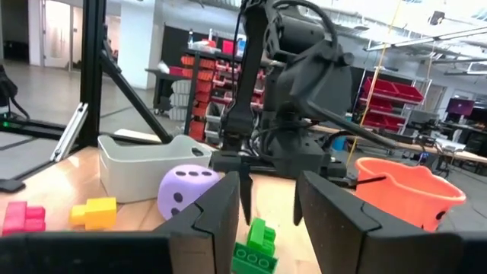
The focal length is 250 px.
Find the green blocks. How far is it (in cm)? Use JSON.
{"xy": [255, 243], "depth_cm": 33.9}
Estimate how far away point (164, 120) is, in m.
3.516
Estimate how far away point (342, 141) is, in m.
3.925
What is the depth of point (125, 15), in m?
4.607
